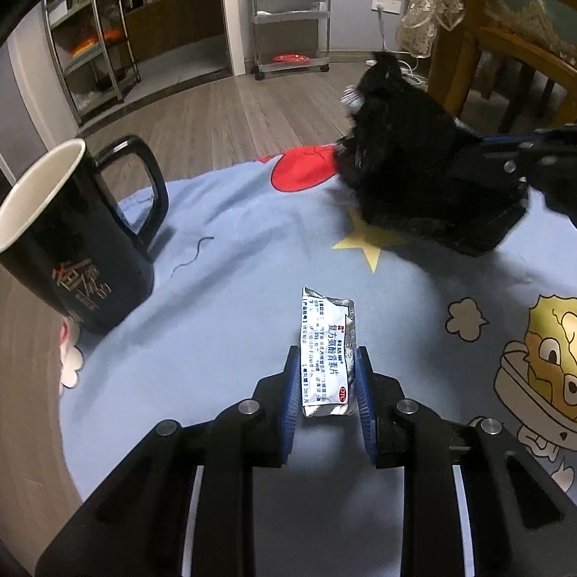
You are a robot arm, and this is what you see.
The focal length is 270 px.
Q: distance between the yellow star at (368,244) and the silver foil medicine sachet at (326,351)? 9.8 cm
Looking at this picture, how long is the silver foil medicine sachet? 5.3 cm
